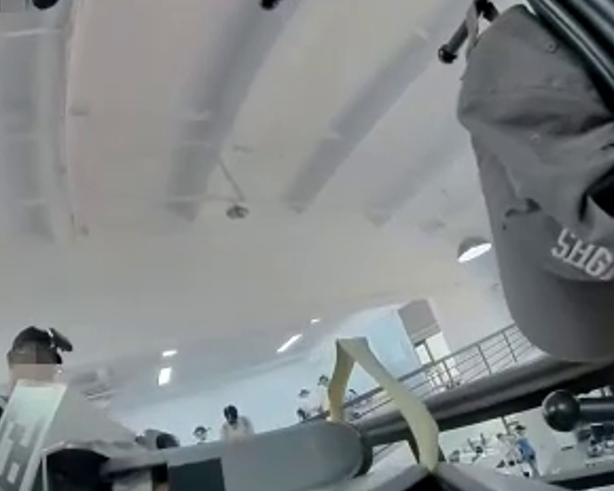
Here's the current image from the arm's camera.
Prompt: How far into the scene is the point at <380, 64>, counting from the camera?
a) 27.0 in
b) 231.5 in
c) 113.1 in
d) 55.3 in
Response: c

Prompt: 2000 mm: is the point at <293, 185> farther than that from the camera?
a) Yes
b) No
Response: a

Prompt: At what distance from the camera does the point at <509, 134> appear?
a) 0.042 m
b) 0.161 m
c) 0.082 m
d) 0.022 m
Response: b

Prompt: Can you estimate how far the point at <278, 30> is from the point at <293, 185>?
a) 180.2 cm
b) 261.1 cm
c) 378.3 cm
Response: a

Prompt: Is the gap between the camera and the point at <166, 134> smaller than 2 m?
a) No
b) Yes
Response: a

